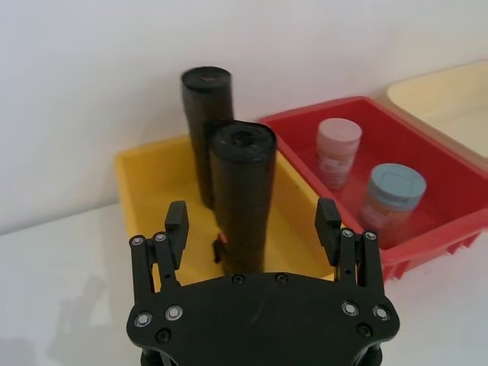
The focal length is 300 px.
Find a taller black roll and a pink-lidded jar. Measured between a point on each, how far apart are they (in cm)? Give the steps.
Taller black roll: pixel (242, 146), depth ≈ 19.9 cm
Pink-lidded jar: pixel (338, 135), depth ≈ 35.9 cm
Difference across the image ≈ 11.9 cm
Depth difference = 35.9 - 19.9 = 16.0 cm
Straight-line distance = sqrt(difference across the image^2 + depth difference^2) = sqrt(11.9^2 + 16.0^2) = 19.9 cm
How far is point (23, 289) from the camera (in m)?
0.29
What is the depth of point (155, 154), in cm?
36.8
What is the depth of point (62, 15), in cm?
24.2
